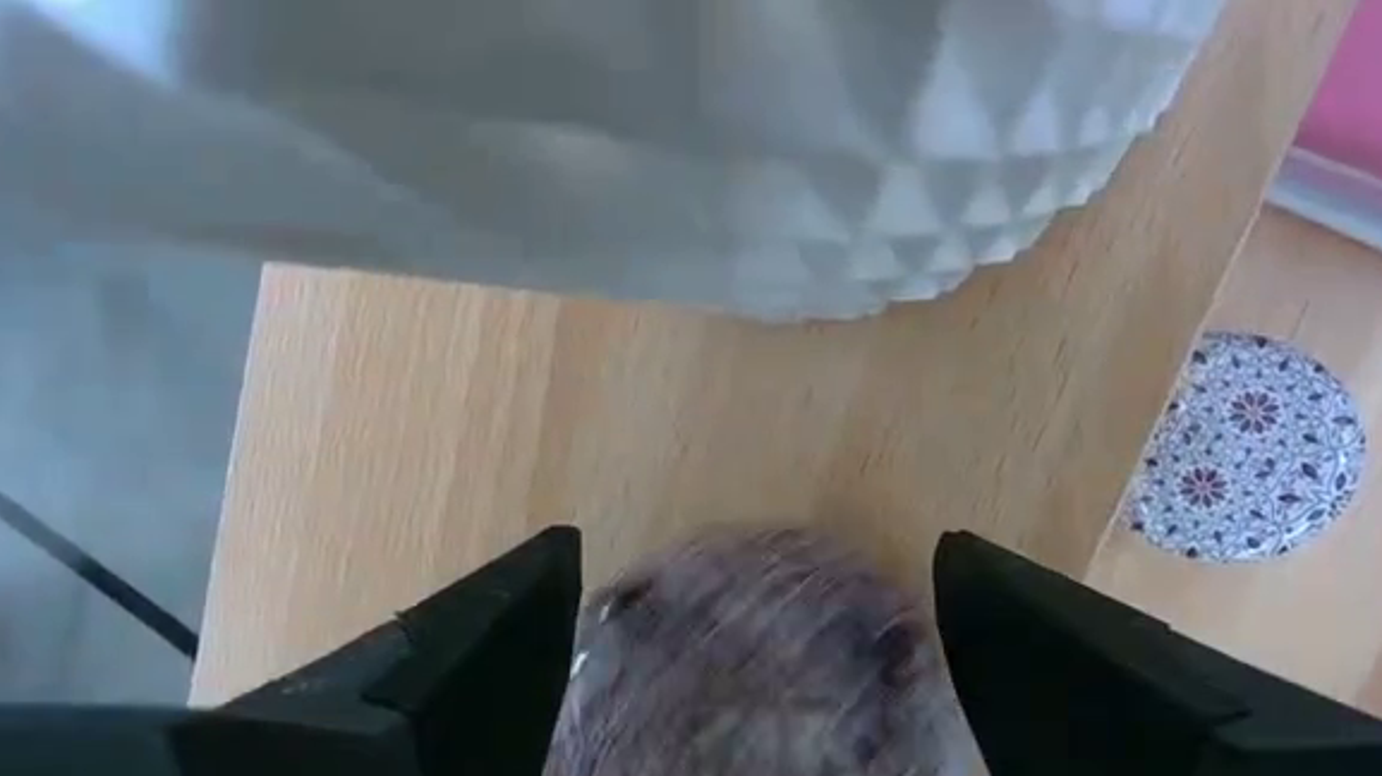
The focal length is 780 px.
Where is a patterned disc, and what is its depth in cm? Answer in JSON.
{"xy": [1249, 444], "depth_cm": 21.7}
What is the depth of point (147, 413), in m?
1.501
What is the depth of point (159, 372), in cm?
147.4
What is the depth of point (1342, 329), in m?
0.224
